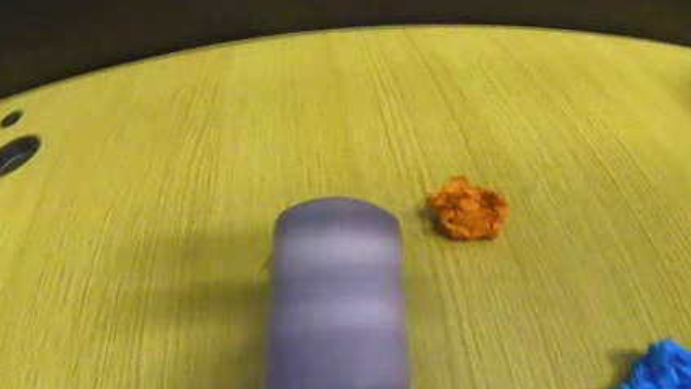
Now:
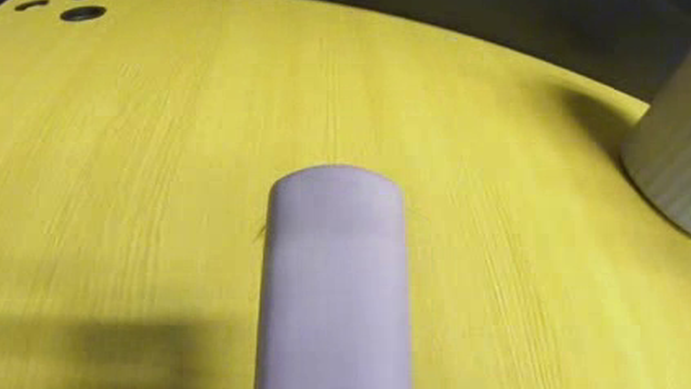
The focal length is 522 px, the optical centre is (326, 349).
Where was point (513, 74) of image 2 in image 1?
[662, 78]
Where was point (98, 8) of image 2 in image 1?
[37, 133]
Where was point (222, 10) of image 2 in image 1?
[215, 85]
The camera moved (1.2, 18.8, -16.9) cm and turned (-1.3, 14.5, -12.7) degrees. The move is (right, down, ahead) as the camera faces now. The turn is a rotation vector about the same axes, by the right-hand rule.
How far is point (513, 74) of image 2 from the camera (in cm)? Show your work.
In image 1: (662, 78)
Lens distortion: too large to triangulate
Depth by eye ≈ 51.6 cm
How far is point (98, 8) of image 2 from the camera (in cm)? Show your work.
In image 1: (37, 133)
Lens distortion: too large to triangulate
Depth by eye ≈ 40.6 cm
